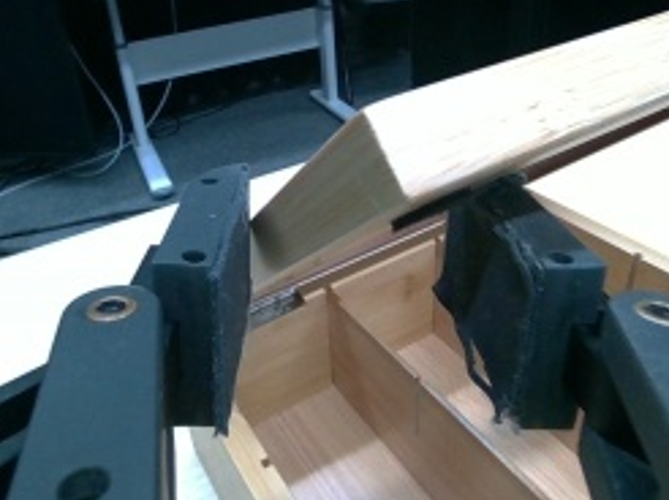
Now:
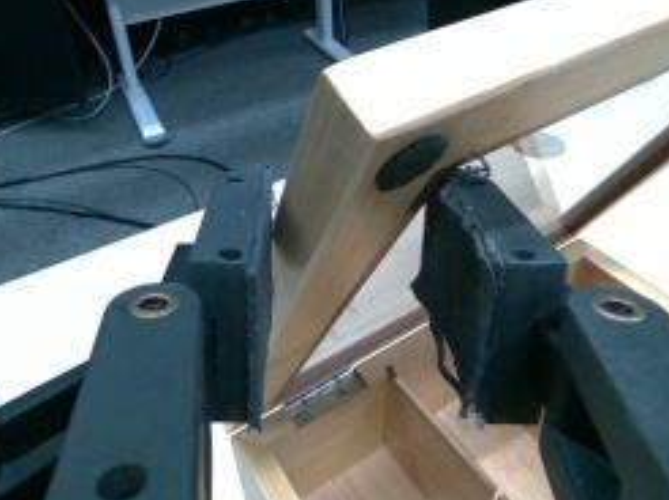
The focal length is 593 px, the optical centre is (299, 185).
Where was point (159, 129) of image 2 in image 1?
[166, 182]
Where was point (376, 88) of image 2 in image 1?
moved
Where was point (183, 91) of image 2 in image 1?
[192, 148]
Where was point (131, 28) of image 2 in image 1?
[143, 88]
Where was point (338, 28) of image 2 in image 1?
[343, 89]
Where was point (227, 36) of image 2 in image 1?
[236, 98]
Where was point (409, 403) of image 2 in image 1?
[346, 319]
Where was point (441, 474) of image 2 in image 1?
[379, 390]
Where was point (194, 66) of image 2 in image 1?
[203, 125]
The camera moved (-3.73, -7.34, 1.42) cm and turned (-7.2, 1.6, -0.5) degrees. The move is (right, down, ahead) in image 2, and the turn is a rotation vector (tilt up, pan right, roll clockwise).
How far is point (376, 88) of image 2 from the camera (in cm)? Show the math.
Same point in image 1: it moved, so can't triangulate
Depth by eye ≈ 7.7 cm
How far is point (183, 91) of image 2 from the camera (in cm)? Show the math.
Same point in image 1: (192, 148)
Lens distortion: small
Corrected for the turn = (192, 148) rotated by (7.2, -1.6, 0.5) degrees = (174, 71)
Shift in y = 71 - 91 = -20 px
Pixels from centre = 71 - 185 = -114 px
Depth = (focal length × move down - pixels from centre × move ahead) / shift = (593 × (-7.34) - (-114) × 1.42) / (-20) = (-4352.62 - (-161.88)) / (-20) = -4190.74 / (-20) = 209.5 cm
